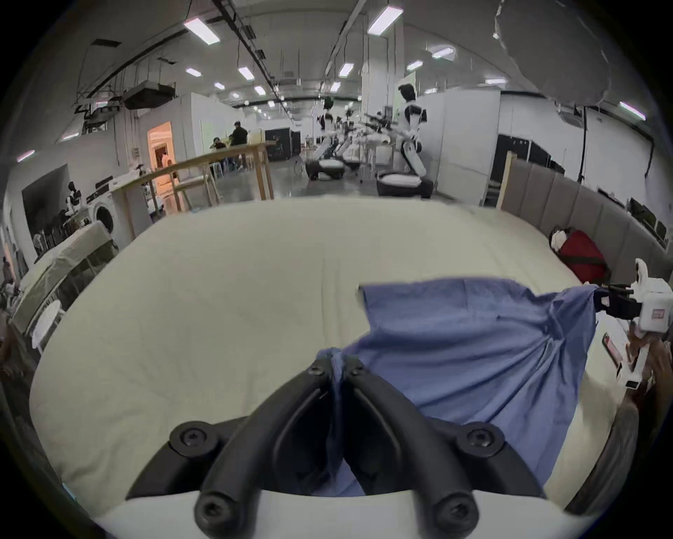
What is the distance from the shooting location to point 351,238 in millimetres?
537

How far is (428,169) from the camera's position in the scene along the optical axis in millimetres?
2967

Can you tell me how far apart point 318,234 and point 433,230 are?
14.76 inches

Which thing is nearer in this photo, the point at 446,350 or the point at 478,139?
the point at 446,350

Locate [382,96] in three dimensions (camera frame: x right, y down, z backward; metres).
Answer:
(1.246, -4.727, -3.969)

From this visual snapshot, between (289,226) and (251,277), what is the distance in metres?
0.26

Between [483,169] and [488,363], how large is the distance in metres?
2.88

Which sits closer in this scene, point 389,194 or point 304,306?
point 304,306

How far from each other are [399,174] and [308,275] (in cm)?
239.4

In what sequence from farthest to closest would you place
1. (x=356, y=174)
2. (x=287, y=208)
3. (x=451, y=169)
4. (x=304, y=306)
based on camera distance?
(x=356, y=174) > (x=451, y=169) > (x=287, y=208) > (x=304, y=306)

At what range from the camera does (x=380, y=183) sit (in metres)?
2.31

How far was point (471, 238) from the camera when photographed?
571 mm

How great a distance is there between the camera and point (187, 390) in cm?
18.7

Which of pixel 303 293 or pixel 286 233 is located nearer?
pixel 303 293

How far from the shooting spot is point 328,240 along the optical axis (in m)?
0.52

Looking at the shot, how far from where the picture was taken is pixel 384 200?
0.88 metres

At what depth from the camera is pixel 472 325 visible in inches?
10.29

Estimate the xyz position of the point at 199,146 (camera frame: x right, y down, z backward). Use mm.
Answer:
(-4400, -3969, -4560)

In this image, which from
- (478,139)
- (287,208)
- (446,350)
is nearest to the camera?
(446,350)

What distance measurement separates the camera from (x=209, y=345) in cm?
25.2

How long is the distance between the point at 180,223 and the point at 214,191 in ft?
7.61

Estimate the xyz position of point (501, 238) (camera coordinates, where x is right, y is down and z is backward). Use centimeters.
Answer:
(64.1, -12.5, -60.0)

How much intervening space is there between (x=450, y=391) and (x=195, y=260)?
1.977 ft
